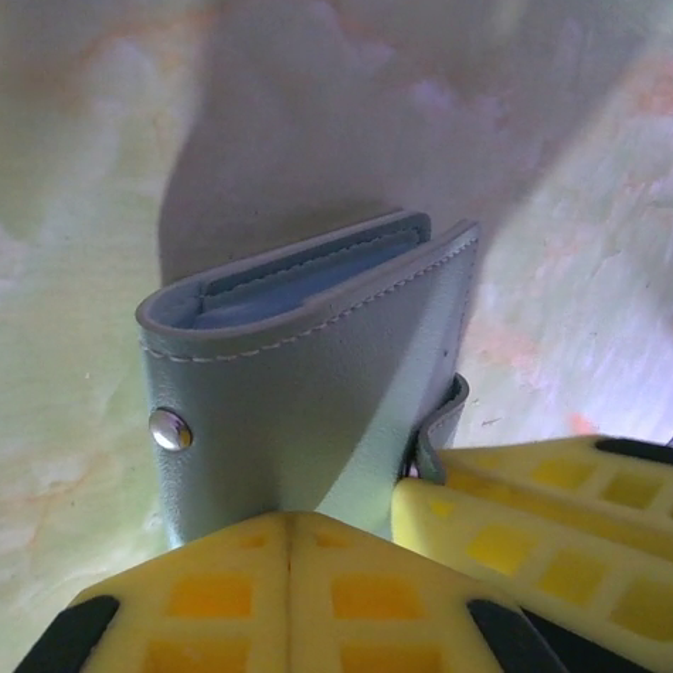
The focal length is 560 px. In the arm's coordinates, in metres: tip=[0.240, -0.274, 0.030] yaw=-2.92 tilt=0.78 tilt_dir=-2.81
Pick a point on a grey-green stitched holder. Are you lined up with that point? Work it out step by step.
Grey-green stitched holder: pixel (301, 362)
Going straight down, the gripper lands at: (289, 506)
Gap right in the picture ~ -0.001 m
Gap up in the picture ~ 0.030 m
Picture right, in the arm's axes = (cos(yaw), sin(yaw)) = (cos(-2.92), sin(-2.92)) = (-0.976, -0.220)
Picture up, in the arm's axes = (-sin(yaw), cos(yaw)) = (0.220, -0.976)
Move = gap right * picture right + gap up * picture up = -0.001 * (-0.976, -0.220) + 0.030 * (0.220, -0.976) = (0.008, -0.029) m
New position = tip + move = (0.240, -0.274) + (0.008, -0.029) = (0.248, -0.303) m
Length of the move = sqrt(0.008**2 + (-0.029)**2) = 0.030 m
Lined up (within 0.02 m)? 0.030 >= 0.02, so no
